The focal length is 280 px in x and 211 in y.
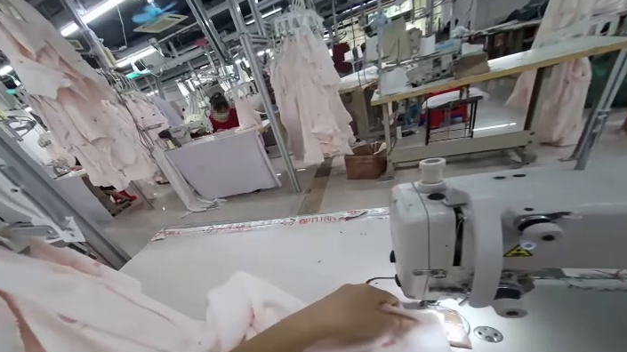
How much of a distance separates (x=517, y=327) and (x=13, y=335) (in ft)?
1.69

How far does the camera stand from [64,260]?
0.22m

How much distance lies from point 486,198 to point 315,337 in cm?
19.6

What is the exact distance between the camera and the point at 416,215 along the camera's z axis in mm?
221

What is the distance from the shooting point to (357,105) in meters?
3.66

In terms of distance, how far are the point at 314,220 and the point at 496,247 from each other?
1.513ft

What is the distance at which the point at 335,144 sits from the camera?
256.3 centimetres

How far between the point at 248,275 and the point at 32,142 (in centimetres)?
520.6

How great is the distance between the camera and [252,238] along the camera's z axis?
56.8 cm

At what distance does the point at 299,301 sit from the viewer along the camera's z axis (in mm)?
339

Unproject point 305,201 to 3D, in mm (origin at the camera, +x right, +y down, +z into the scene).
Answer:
(-69, 288, 2424)

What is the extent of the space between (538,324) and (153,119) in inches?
118.25

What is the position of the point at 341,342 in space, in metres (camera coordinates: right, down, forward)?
(0.036, 0.239, 0.277)

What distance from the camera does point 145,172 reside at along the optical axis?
2.50 meters

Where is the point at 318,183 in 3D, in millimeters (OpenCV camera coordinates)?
(36, 96, 2754)

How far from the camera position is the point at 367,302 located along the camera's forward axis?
0.884 feet

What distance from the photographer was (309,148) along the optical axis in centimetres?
242.8
